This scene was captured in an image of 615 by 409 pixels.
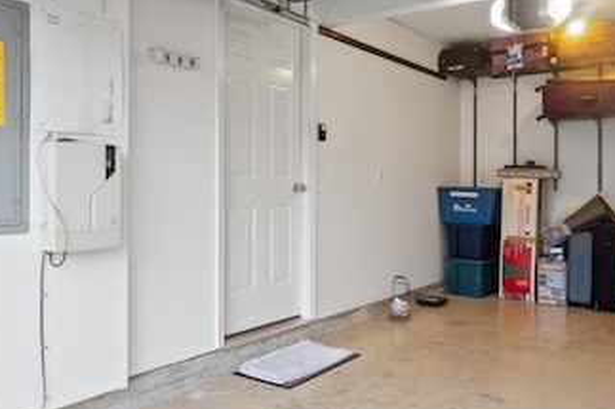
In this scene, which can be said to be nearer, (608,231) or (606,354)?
(606,354)

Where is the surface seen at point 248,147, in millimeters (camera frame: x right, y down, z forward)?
(-398, -398, 3907)

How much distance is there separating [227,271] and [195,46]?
1450 millimetres

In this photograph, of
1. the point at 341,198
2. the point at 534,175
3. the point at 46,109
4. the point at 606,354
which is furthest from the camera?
the point at 534,175

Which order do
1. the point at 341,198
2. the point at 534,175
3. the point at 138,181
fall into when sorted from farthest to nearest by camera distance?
the point at 534,175 → the point at 341,198 → the point at 138,181

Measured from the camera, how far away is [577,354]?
3709mm

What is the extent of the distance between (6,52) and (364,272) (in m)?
3.25

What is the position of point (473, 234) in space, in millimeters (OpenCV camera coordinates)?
(1771, 325, 5731)

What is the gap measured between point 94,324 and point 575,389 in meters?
2.67

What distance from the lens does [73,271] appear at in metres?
2.80

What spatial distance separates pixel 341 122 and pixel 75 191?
2.45m

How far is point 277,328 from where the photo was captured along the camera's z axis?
409 cm

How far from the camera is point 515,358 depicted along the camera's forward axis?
12.0 feet

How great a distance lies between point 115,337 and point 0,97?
4.20ft

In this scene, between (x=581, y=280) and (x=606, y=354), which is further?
(x=581, y=280)

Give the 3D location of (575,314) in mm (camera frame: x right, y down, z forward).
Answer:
(2475, 1016, 4883)

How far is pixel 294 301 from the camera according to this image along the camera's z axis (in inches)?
169

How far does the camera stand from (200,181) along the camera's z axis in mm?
3455

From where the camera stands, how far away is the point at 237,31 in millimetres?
3833

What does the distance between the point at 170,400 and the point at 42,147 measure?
1.54 m

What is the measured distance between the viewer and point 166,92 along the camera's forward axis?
326cm

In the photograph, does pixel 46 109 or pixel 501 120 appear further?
pixel 501 120

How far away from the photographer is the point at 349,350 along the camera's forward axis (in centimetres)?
396
